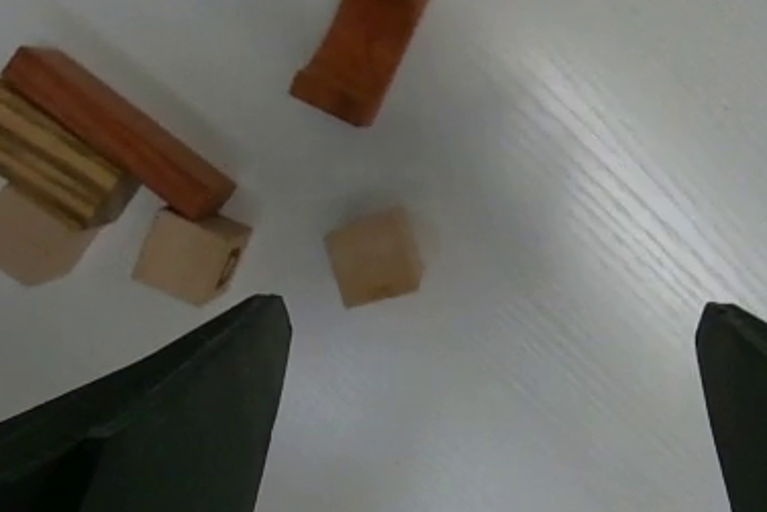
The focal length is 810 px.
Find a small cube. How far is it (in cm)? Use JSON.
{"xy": [188, 260], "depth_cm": 30.3}
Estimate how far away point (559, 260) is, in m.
0.333
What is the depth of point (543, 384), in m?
0.340
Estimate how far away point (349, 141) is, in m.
0.327
